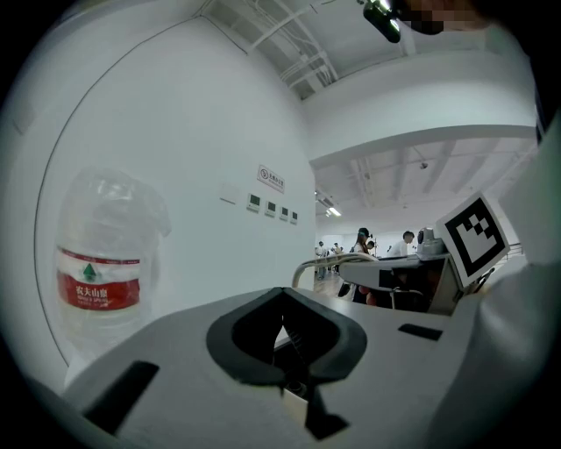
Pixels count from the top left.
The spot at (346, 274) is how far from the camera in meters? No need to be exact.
roughly 0.15 m
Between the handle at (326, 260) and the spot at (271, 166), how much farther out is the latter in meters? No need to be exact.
roughly 0.67 m
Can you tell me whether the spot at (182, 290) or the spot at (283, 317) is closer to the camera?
the spot at (283, 317)
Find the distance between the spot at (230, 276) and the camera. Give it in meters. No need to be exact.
roughly 0.58 m
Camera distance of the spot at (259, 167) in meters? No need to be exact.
roughly 0.78 m
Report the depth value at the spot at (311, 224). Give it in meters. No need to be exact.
roughly 1.24 m
